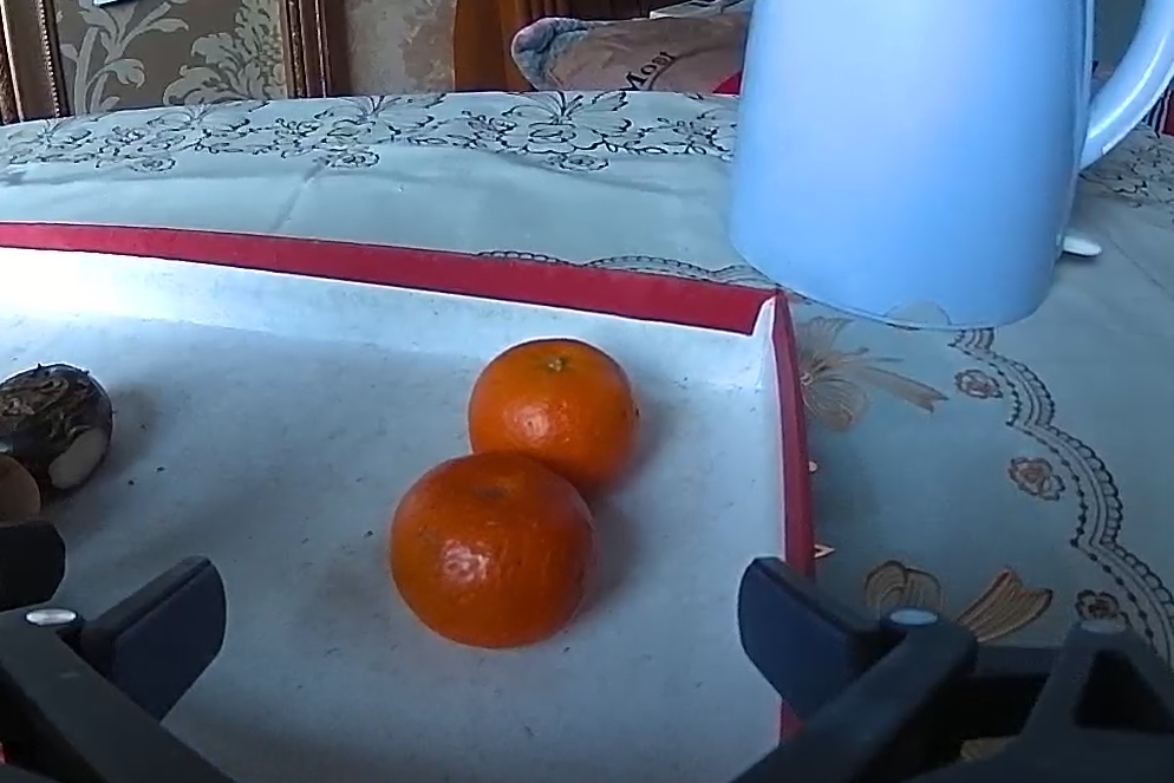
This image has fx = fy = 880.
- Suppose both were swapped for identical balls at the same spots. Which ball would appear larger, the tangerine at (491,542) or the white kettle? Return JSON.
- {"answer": "the tangerine"}
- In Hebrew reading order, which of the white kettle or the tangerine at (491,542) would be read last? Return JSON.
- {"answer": "the tangerine"}
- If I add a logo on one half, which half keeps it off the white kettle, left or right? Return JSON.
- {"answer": "left"}
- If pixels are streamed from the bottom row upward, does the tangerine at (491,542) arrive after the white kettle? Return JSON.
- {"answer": "no"}
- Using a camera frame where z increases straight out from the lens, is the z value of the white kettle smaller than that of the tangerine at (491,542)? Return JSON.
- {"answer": "no"}
